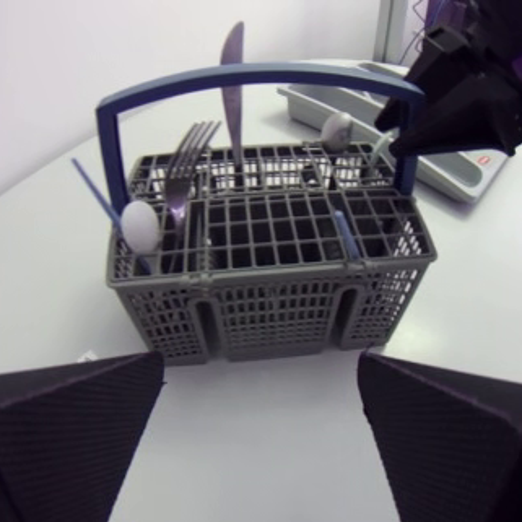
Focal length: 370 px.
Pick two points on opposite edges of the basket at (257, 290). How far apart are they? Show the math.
Actual span ≈ 17.8 cm
Edges: (261, 145), (278, 354)
Span in pixels = √((278 - 261)² + (354 - 145)²) = 210 px
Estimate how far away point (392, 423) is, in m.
0.076
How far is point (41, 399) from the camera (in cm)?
5.1
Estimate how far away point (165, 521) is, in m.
0.217
